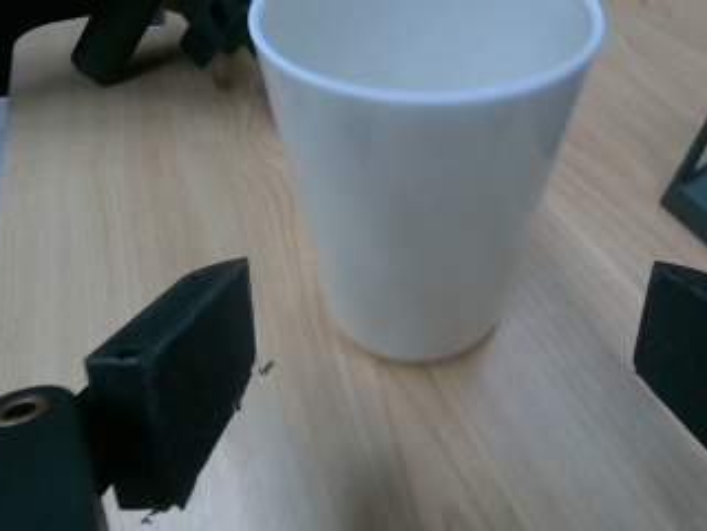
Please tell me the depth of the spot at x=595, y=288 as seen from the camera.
About 17.3 cm.
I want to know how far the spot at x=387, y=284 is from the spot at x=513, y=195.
About 4.0 cm.
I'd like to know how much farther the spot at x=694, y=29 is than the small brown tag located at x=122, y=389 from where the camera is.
Not in view.
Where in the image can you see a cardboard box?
Not in this picture.
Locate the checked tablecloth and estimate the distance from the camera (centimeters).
Not in frame.
